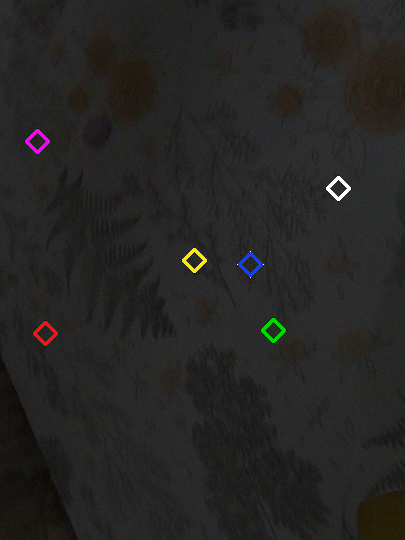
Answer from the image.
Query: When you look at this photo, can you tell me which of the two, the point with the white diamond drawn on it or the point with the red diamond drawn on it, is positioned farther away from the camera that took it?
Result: point with the red diamond drawn on it
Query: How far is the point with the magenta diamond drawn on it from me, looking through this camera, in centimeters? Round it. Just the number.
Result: 43
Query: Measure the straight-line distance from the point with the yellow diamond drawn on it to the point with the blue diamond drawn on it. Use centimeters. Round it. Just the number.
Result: 4
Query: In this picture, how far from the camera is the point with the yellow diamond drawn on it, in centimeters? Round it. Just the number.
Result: 34
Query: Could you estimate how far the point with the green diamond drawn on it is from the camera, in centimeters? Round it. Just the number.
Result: 31
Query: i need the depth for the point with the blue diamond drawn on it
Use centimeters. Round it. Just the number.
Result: 31
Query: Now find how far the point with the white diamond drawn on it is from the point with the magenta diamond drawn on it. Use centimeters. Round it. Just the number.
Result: 26
